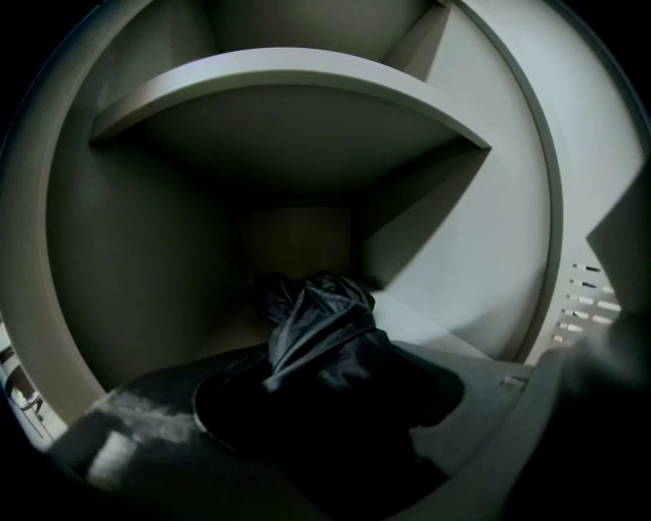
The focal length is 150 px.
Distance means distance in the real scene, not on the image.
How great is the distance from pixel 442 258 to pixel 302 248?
1.040ft

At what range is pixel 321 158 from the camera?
164 mm

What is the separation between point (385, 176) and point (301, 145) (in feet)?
0.51

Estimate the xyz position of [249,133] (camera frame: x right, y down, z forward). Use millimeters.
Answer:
(-66, -109, 99)

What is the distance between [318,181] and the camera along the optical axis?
24.8 centimetres

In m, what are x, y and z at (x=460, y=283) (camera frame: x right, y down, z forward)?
(0.135, 0.022, 0.127)

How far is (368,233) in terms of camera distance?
32.2 cm

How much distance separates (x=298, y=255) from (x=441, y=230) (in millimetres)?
324

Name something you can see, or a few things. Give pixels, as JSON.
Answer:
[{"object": "shelf", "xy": [296, 81]}, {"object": "black umbrella", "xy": [319, 327]}]

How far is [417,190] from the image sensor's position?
17.6 centimetres

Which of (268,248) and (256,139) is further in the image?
(268,248)

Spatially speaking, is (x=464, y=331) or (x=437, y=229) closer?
(x=464, y=331)

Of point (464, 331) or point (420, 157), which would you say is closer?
point (464, 331)

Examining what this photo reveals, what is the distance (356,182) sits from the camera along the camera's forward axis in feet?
0.86

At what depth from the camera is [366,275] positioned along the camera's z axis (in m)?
0.34

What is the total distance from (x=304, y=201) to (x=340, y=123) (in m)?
0.27

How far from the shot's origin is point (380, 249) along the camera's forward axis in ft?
0.92

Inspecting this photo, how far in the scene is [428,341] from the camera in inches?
5.28
